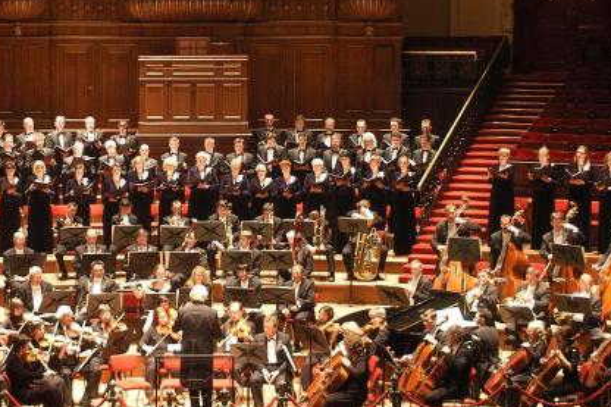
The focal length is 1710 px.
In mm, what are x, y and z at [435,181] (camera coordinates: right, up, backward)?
(1682, 287, -22254)

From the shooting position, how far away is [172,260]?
1799cm

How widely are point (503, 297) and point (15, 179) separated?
609 cm

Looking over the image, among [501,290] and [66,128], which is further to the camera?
[66,128]

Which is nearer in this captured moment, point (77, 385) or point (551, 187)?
point (77, 385)

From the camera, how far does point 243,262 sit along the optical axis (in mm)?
18208

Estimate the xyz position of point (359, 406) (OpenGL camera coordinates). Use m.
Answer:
(0.47, -1.80, -15.28)

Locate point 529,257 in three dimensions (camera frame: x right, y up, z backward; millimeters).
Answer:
(2695, -652, -20781)

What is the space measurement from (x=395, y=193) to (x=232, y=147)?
3.20 meters

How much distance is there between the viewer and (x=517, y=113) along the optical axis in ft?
81.1

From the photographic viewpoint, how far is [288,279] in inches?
723

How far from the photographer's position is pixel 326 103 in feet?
81.7

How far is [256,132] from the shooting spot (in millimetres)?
23427

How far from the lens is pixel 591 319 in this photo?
16210 mm

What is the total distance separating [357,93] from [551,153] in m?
3.34

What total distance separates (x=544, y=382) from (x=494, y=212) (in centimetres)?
571

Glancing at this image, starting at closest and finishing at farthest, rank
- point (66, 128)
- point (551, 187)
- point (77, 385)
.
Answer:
point (77, 385), point (551, 187), point (66, 128)

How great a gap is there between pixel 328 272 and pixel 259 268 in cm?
271

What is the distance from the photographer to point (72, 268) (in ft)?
68.2

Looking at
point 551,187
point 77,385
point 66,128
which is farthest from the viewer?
point 66,128

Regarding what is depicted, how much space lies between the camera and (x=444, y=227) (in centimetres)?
1973

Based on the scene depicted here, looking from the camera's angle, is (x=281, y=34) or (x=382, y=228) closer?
(x=382, y=228)

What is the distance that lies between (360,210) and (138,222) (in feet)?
9.03
